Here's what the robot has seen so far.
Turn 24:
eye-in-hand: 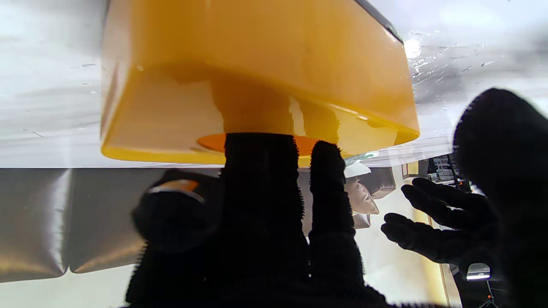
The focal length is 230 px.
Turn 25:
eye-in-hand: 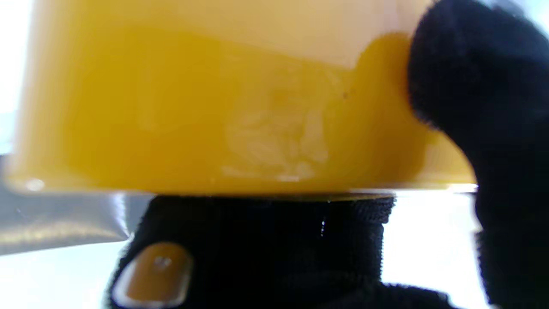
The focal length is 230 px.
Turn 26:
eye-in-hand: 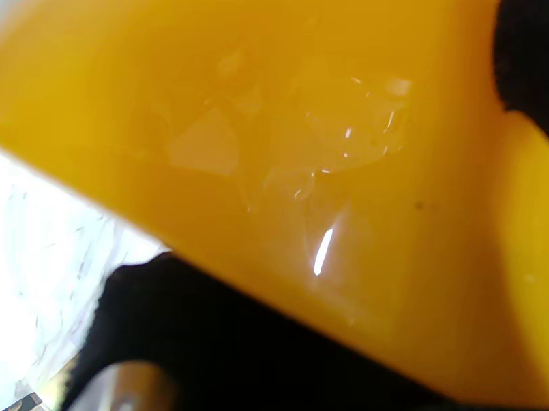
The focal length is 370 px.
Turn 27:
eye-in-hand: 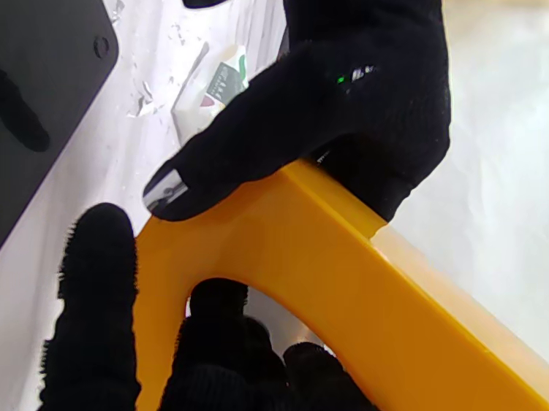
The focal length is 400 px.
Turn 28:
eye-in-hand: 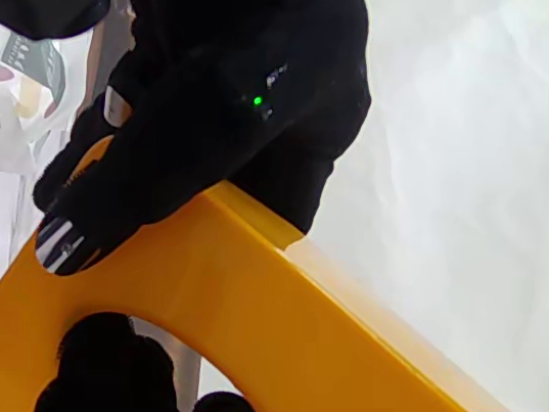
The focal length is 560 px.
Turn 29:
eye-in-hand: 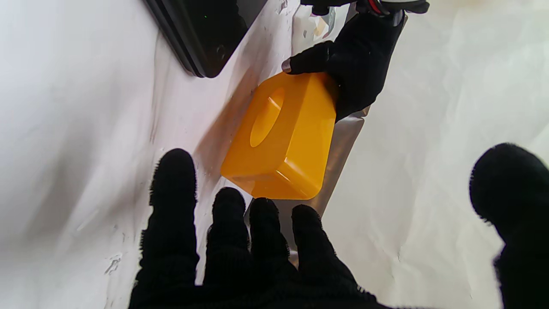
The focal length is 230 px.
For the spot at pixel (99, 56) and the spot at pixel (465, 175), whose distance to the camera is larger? My answer is the spot at pixel (465, 175).
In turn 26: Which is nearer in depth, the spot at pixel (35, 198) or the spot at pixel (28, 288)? Looks like the spot at pixel (35, 198).
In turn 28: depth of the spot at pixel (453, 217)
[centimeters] Somewhere near 71.5 centimeters.
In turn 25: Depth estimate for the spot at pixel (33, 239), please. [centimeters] Approximately 38.6 centimeters.
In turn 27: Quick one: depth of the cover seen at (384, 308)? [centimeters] 10.7 centimeters, roughly.
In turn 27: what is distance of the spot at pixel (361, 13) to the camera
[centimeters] About 12.7 centimeters.
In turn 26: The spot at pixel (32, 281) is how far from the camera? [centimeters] It's roughly 33.4 centimeters from the lens.
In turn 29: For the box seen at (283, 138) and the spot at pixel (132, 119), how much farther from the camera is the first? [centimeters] Just about 7.3 centimeters.
